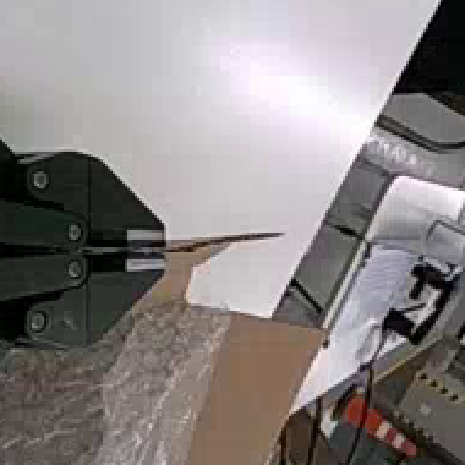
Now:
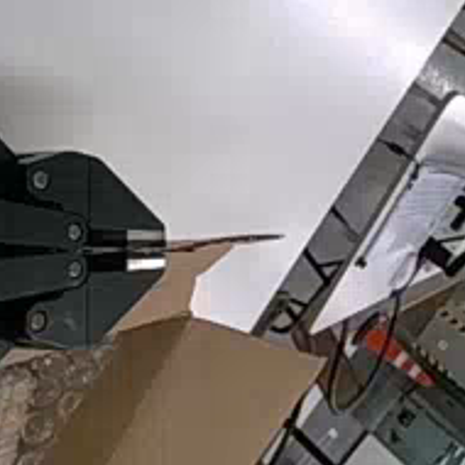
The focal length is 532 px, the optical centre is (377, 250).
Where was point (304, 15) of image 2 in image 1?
[229, 148]
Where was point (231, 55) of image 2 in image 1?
[163, 191]
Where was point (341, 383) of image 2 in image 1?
[320, 463]
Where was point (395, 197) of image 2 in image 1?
[350, 275]
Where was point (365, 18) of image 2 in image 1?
[288, 139]
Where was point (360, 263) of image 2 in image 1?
[326, 343]
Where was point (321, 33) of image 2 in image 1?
[247, 158]
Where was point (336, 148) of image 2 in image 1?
[276, 250]
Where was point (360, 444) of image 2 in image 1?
out of view
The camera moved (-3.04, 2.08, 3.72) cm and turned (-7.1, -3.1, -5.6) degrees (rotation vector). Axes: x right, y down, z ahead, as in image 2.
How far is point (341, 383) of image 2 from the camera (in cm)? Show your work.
In image 1: (320, 463)
Lens distortion: small
Without the rotation = (320, 463) rotated by (7.1, 3.1, 5.6) degrees = (334, 384)
Parallax in x = 334 - 341 = -7 px, too small to triangulate
Estimated depth: about 210.1 cm
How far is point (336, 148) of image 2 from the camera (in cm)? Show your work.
In image 1: (276, 250)
Lens distortion: small
Without the rotation = (276, 250) rotated by (7.1, 3.1, 5.6) degrees = (308, 176)
Parallax in x = 308 - 336 = -28 px
Pixels from centre = 308 - 377 = -69 px
Depth = (focal length * move right - pixels from centre * move ahead) / parallax = (532 * (-3.04) - (-69) * 3.72) / (-28) = (-1617.28 - (-256.68)) / (-28) = -1360.6 / (-28) = 48.6 cm
